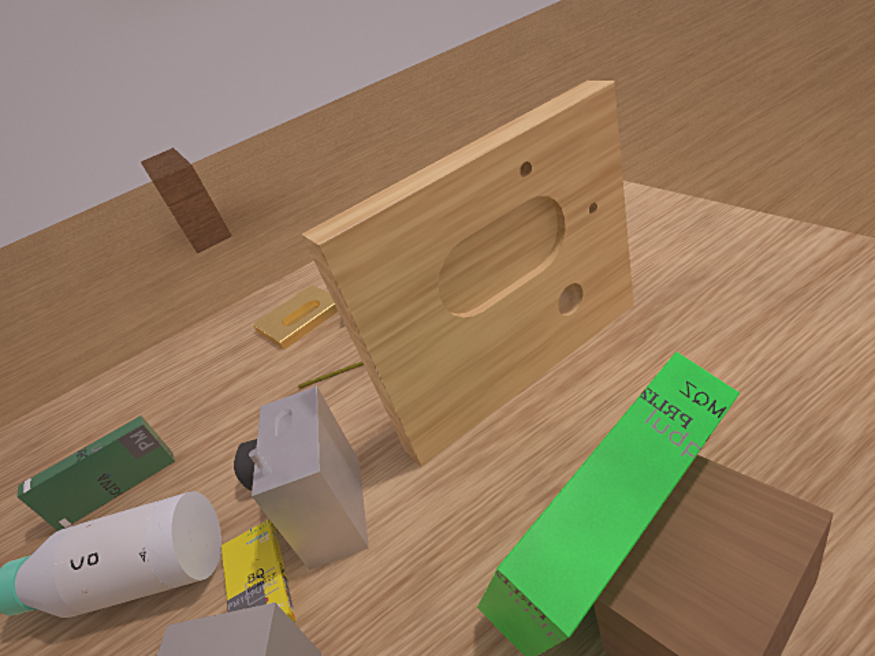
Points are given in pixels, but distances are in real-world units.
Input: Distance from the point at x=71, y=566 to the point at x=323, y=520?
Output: about 0.139 m
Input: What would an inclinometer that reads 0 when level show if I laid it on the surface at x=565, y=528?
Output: about 25°
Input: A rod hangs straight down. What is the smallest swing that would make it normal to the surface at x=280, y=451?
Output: about 0°
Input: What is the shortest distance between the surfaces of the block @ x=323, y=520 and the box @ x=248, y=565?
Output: about 0.013 m
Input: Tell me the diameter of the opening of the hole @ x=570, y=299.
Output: about 0.023 m
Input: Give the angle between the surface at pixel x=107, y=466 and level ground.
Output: about 90°
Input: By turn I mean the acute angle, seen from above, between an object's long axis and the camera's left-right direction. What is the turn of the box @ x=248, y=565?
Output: about 65°
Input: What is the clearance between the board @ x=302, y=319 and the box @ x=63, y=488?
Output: about 0.121 m
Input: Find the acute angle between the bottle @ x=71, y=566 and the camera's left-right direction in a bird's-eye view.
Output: about 7°
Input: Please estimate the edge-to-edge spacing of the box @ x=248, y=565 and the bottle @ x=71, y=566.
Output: about 0.005 m
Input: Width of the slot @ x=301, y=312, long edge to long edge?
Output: about 0.020 m
